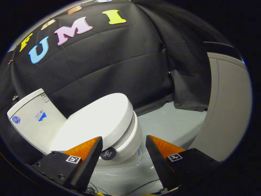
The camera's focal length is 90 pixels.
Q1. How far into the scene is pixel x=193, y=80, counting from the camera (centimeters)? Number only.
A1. 70.2

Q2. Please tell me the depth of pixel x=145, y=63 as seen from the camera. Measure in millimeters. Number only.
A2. 802

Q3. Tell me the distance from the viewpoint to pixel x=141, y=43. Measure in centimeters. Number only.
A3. 70.7

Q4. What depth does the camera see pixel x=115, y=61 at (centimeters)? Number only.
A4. 72.9

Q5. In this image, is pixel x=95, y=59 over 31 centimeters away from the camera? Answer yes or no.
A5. Yes

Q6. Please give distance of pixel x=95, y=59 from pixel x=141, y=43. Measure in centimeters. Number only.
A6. 46.7

